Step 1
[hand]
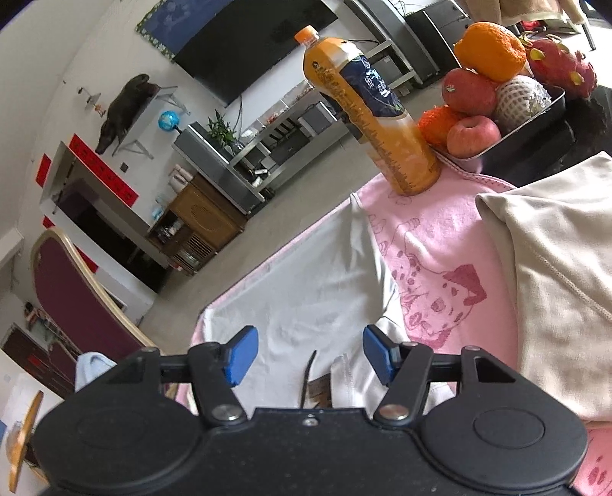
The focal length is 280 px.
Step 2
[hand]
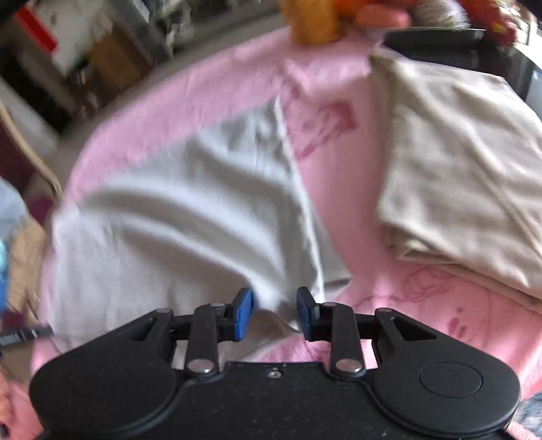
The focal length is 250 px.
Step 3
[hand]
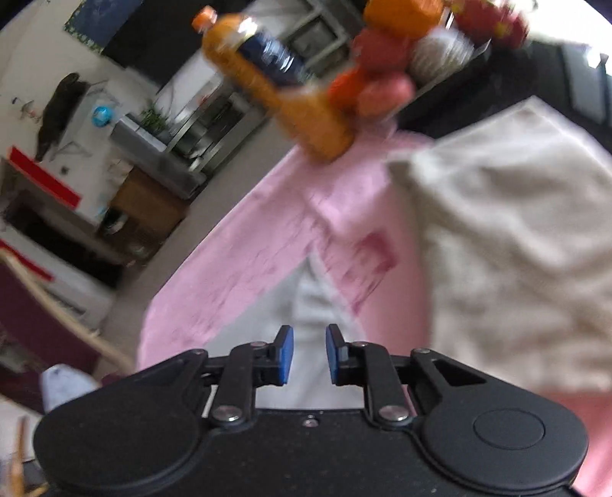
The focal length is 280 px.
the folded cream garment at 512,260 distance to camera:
14.1 cm.
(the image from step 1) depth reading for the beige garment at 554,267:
16.2 cm.
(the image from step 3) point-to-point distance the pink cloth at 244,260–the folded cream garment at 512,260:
34.4 cm.
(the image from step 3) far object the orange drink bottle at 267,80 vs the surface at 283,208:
The surface at 283,208.
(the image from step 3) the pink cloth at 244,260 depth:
40.6 cm.
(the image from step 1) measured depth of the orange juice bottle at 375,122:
34.2 cm.
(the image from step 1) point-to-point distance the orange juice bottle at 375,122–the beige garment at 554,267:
28.4 cm.
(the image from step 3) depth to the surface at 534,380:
10.9 cm.
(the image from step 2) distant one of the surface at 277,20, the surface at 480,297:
The surface at 277,20.
